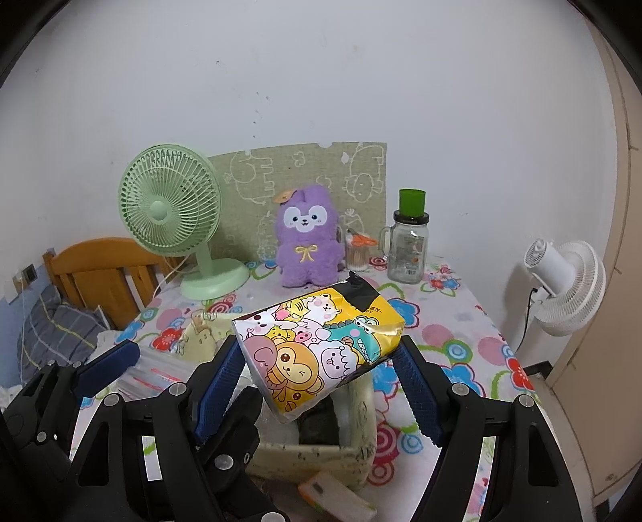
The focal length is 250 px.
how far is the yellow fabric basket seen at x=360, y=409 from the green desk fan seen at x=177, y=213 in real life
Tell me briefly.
Just about 39.4 cm.
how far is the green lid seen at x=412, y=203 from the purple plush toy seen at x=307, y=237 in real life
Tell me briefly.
Just about 21.5 cm.
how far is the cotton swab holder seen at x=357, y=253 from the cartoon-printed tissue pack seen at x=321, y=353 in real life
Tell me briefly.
Just about 45.2 cm.
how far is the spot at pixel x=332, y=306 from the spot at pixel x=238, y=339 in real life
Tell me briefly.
Just about 4.8 cm.
